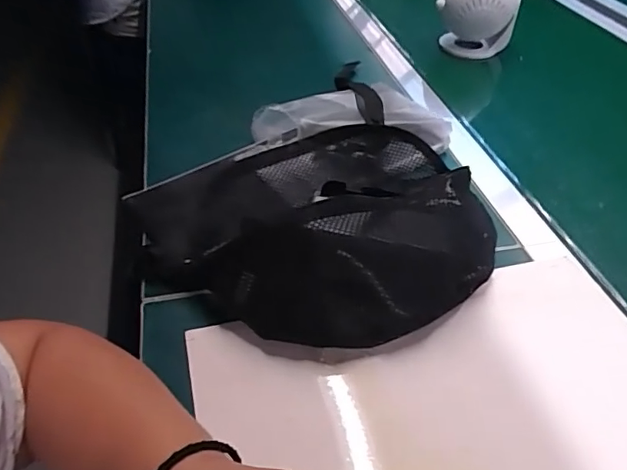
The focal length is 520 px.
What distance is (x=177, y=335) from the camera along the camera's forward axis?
406 millimetres

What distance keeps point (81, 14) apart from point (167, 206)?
139.4 cm

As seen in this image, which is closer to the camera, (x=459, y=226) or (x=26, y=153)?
(x=459, y=226)

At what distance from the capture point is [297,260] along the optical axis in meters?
0.389

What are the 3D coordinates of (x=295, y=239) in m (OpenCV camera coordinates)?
(-0.013, 0.003, 0.381)

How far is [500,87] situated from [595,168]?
19.9cm

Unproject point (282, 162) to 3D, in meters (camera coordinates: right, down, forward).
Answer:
(-0.032, -0.074, 0.532)

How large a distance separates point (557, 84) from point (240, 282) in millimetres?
670

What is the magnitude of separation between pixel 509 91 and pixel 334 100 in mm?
383

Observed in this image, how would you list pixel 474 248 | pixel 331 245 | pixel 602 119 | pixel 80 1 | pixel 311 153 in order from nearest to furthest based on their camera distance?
pixel 331 245 → pixel 474 248 → pixel 311 153 → pixel 602 119 → pixel 80 1

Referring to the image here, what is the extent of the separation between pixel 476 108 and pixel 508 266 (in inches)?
20.56

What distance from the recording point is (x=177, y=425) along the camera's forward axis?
29.2 cm

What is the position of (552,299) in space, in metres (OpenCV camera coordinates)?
(0.204, 0.055, 0.444)

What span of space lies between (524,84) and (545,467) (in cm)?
66.0

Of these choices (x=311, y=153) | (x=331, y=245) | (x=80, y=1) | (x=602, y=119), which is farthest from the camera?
(x=80, y=1)

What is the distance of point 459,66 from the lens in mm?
880

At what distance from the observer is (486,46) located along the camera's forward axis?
82.8cm

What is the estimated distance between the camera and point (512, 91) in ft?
2.780

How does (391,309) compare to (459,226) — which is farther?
(459,226)

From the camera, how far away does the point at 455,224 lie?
434mm

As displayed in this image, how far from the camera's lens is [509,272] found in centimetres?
46.5

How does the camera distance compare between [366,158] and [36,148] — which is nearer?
[366,158]

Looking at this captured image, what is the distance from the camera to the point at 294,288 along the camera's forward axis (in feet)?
1.310
